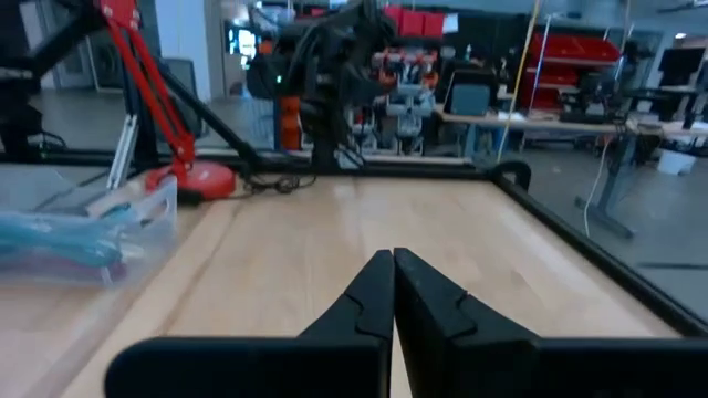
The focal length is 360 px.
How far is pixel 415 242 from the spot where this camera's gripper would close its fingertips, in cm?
39.7

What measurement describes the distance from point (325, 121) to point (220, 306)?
446 millimetres

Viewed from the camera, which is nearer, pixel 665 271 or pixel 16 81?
pixel 16 81

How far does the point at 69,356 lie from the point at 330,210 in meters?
0.371

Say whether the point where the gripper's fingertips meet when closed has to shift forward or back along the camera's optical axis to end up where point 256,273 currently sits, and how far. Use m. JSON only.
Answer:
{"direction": "forward", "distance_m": 0.297}

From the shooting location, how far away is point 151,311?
1.105 feet

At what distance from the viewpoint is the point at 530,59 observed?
14.676 ft

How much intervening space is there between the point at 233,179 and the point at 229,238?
0.195 metres

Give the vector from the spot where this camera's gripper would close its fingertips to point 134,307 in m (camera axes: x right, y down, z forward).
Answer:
(-0.223, 0.084, 0.231)

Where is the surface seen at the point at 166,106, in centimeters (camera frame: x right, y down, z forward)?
(-29.7, -15.0, 55.8)

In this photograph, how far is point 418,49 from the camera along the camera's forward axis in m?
2.221

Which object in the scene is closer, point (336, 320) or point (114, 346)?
point (336, 320)

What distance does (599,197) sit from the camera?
2765 mm

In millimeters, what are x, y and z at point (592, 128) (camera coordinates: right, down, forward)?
(1508, -463, 2245)

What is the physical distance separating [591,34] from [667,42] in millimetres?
972

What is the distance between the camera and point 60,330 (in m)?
0.308

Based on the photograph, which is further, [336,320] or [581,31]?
[581,31]

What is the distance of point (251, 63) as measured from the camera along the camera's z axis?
23.19 inches

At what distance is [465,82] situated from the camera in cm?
221.7

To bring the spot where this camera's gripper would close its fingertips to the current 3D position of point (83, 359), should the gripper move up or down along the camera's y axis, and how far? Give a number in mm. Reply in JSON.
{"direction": "down", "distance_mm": 108}

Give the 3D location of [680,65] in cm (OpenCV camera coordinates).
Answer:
(384.9, -160.7, 417.4)

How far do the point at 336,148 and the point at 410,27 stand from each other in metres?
1.752

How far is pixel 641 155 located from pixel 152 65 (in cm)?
308.0

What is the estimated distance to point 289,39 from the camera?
0.613 m

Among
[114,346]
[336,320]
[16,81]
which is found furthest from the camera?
[16,81]

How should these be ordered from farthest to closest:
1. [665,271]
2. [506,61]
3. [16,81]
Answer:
[506,61], [665,271], [16,81]

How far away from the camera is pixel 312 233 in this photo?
50.4 centimetres
